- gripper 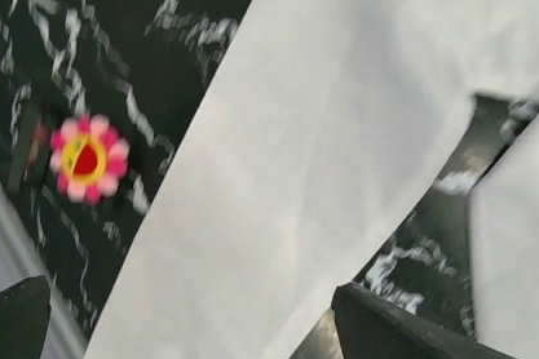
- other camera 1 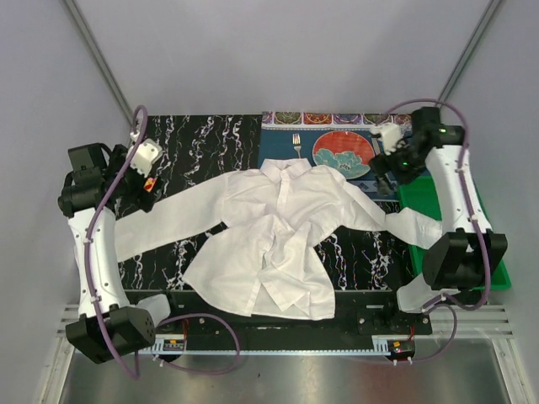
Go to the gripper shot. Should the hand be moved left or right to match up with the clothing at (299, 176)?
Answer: right
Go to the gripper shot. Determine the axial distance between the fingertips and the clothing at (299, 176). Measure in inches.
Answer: 7.7 in
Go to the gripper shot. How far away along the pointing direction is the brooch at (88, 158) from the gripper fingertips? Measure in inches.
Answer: 8.7 in
